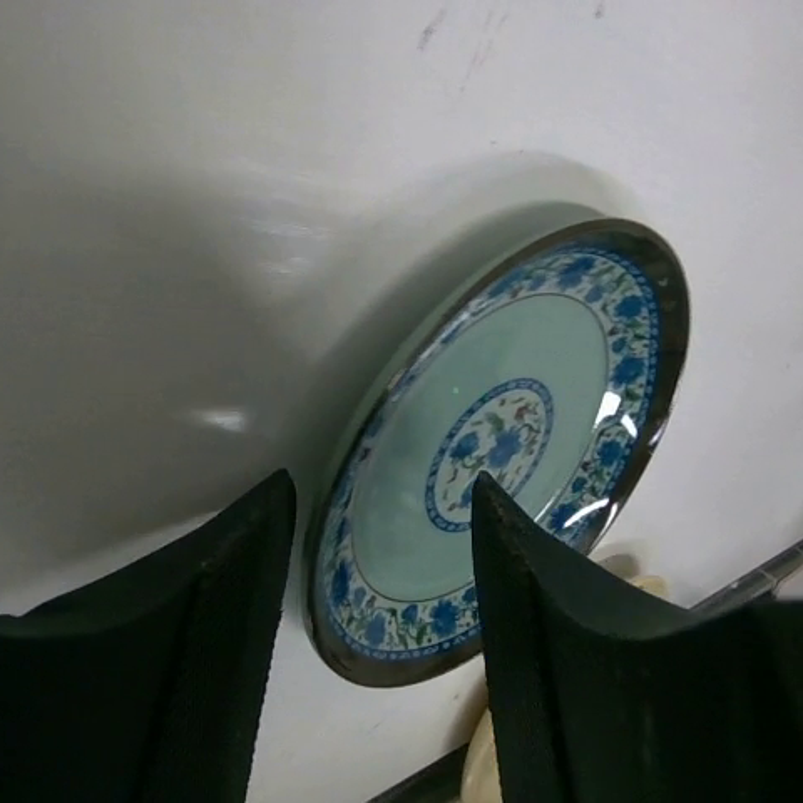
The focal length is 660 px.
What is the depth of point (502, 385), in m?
0.183
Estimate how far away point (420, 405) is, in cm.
16.4
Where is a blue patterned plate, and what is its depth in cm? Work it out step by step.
Location: (541, 385)
Edge pixels: (366, 684), (628, 223)
Size in pixels = √((628 − 366)² + (684 − 223)²) = 530 px
Real size ≈ 14.4 cm
Depth = focal length × real size ÷ size in pixels = 660 × 14.4 ÷ 530 = 17.9 cm
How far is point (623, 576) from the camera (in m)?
0.344
